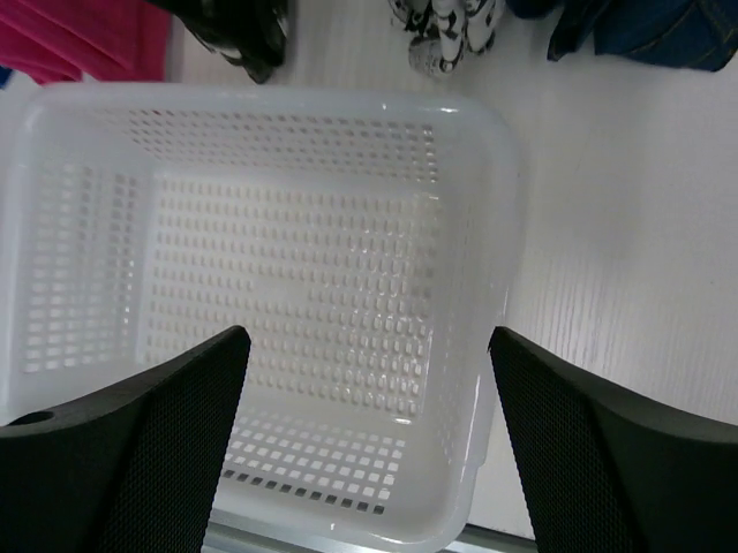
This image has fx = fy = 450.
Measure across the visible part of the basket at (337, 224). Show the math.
True size ≈ 27.5 cm
Edges: (234, 520), (273, 89)
Apparent size = sqrt((273 - 234)^2 + (520 - 89)^2) = 433 px
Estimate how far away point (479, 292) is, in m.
0.256
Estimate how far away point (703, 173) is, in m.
0.312
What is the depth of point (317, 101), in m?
0.270
